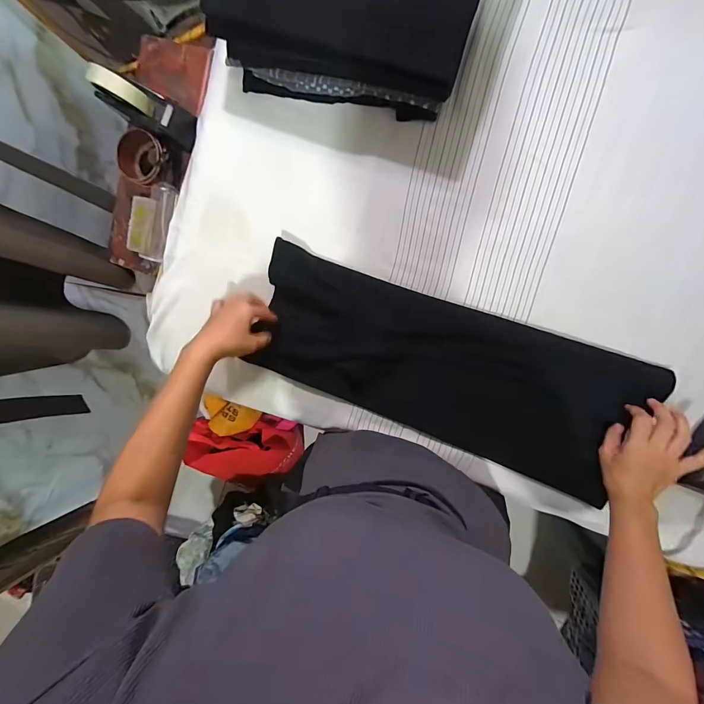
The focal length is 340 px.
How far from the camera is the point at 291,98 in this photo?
1.816 ft

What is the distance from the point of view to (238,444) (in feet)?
3.613

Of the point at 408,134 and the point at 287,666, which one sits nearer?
the point at 287,666

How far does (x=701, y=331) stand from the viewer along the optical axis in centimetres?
52.8

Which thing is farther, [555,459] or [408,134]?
[555,459]

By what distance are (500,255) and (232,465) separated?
986 mm

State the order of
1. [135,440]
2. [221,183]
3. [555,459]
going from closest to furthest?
[135,440] → [221,183] → [555,459]

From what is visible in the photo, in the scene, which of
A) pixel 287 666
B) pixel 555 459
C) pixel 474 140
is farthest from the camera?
pixel 555 459

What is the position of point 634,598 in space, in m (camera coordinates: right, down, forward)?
(0.326, 0.283, 0.392)

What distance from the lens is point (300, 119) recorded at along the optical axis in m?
0.559

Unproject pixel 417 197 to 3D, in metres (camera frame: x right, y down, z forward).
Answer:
(0.105, -0.247, 0.546)

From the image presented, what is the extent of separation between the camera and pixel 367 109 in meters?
0.536

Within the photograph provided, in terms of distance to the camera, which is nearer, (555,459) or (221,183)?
(221,183)

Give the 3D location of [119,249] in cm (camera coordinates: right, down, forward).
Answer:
(-45.3, -20.0, 66.2)

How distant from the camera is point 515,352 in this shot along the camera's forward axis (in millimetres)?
745

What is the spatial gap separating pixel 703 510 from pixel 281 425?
3.342ft

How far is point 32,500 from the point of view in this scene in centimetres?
73.1

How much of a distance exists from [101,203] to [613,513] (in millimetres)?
1135

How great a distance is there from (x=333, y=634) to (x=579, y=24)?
77.8cm

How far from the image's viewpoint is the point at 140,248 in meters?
0.631

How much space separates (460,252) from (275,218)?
12.51 inches

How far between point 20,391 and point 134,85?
0.618 m

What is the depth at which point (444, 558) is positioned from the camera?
1.000 feet
